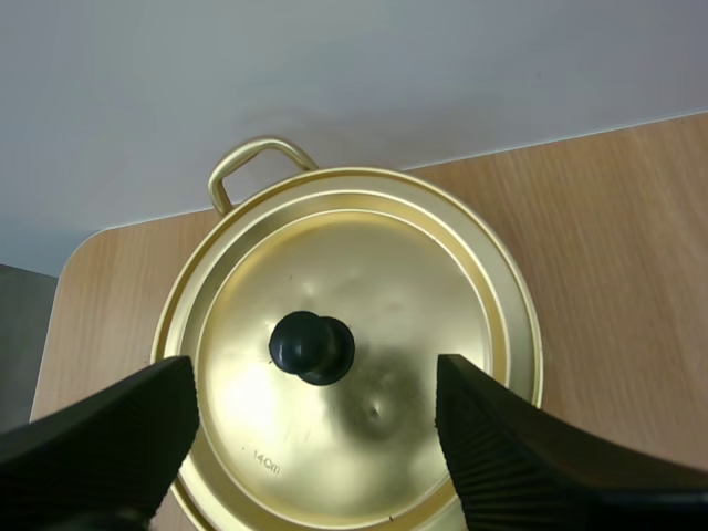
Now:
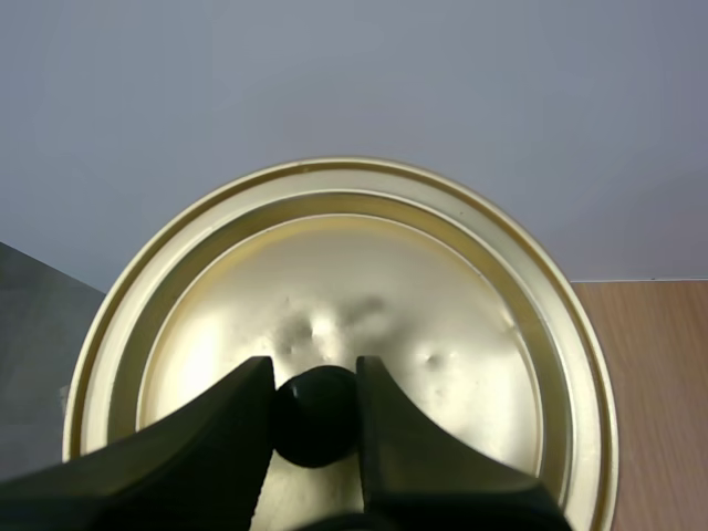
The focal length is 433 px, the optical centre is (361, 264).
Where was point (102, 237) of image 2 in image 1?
out of view
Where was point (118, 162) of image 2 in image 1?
out of view
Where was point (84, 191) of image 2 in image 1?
out of view
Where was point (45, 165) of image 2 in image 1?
out of view
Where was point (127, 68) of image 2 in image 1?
out of view
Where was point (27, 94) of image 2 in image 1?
out of view
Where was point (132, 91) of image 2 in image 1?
out of view
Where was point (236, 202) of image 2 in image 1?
moved
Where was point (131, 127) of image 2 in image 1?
out of view
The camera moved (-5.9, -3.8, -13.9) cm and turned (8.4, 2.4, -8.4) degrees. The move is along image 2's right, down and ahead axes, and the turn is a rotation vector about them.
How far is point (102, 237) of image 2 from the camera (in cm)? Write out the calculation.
Match in image 1: out of view, so can't triangulate
Estimated depth: about 38.6 cm
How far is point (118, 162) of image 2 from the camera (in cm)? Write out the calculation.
Match in image 1: out of view, so can't triangulate
Estimated depth: about 28.2 cm
